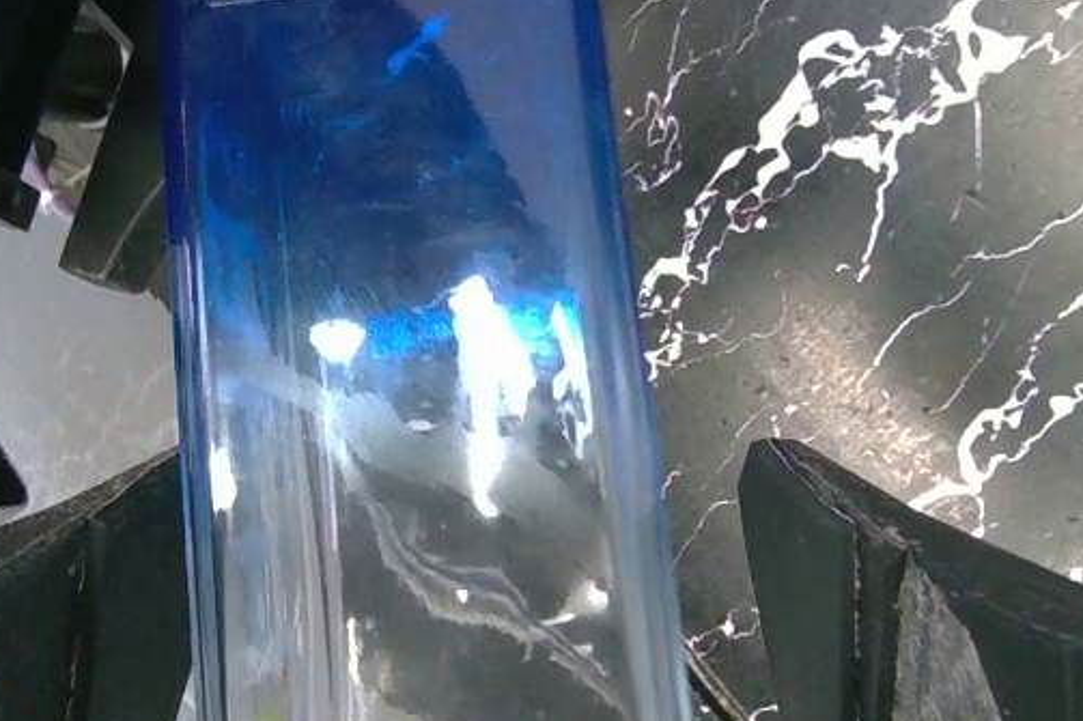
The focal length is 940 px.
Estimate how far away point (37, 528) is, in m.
0.102
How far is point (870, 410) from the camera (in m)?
0.349
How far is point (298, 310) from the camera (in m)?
0.121
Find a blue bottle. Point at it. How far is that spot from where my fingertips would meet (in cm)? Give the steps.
Where the fingertips would meet: at (488, 456), depth ≈ 14.9 cm
Blue bottle: at (444, 685), depth ≈ 11.5 cm
Ahead = object depth − fingertip depth = 11.5 − 14.9 = -3.4 cm
Right of the fingertips ≈ -0.4 cm
Down from the fingertips ≈ 2.4 cm
Straight-line distance = √(ahead² + right² + down²) = √((-3.4)² + (-0.4)² + 2.4²) = 4.2 cm
